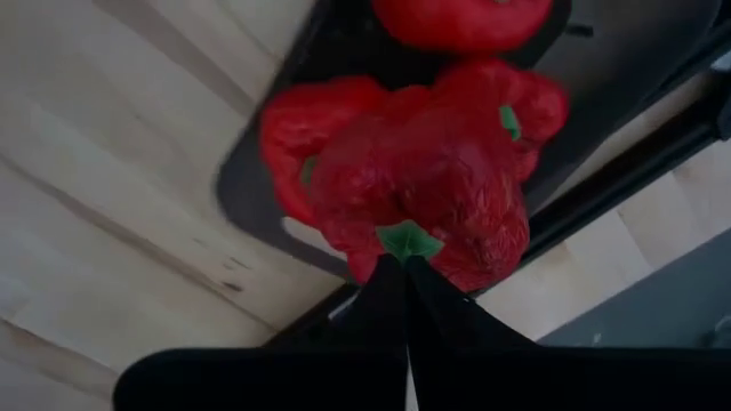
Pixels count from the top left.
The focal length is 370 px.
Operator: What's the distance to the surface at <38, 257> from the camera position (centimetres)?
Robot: about 26.0 cm
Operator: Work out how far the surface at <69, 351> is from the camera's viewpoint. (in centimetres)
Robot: about 30.7 cm
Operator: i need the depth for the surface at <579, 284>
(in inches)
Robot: about 12.4 in
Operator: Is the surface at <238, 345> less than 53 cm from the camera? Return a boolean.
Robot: true
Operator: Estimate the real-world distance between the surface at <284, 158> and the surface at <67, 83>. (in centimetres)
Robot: about 14.8 cm
